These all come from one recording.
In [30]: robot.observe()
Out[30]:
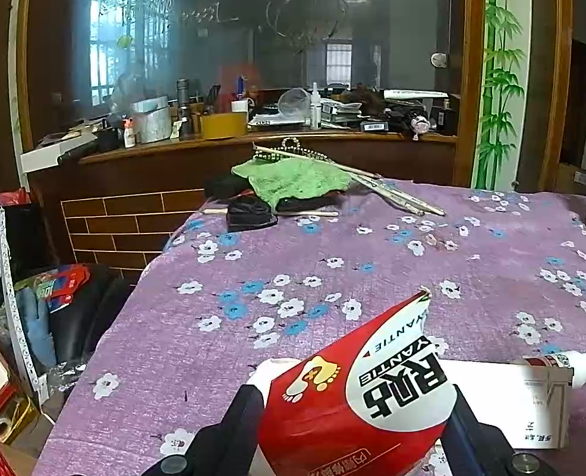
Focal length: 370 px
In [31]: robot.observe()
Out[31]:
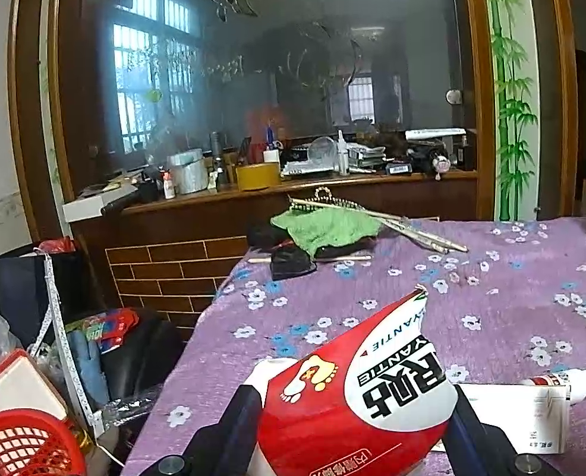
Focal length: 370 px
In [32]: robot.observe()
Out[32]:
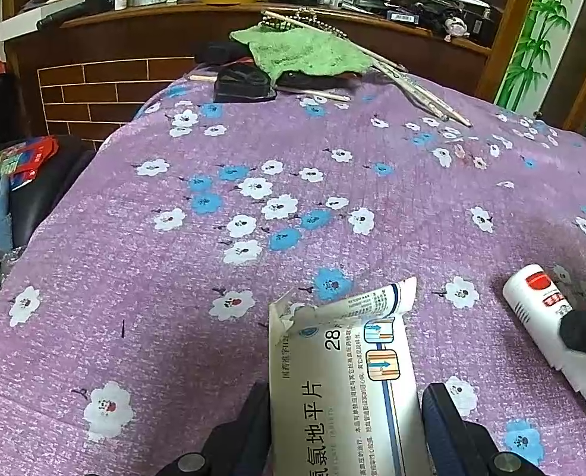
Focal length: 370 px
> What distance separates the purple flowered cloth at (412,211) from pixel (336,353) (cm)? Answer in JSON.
{"result_cm": 15.8}
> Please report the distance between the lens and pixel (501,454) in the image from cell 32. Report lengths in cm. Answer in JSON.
{"result_cm": 6.5}
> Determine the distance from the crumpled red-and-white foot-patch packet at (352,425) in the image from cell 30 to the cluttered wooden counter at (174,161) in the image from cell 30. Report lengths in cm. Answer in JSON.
{"result_cm": 81.9}
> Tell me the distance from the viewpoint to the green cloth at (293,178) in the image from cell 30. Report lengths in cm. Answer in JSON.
{"result_cm": 52.6}
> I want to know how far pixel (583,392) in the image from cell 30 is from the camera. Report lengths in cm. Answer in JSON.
{"result_cm": 18.6}
